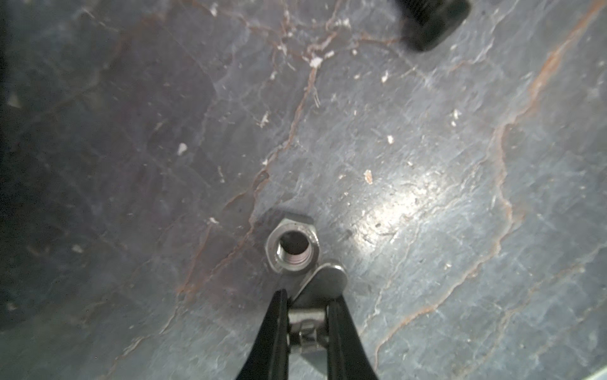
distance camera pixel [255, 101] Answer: About 3.8 in from the camera.
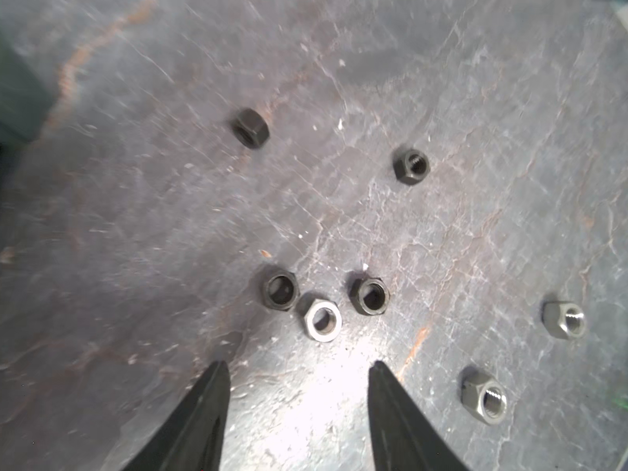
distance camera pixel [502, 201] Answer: About 8.6 in from the camera.
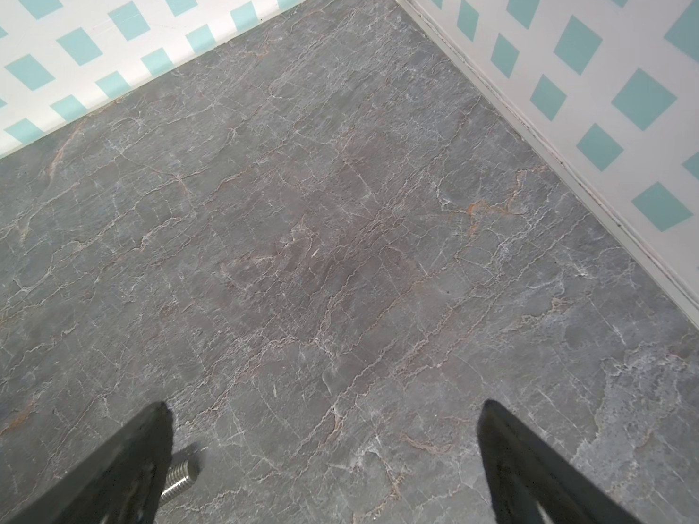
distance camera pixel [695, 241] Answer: About 9.8 in from the camera.
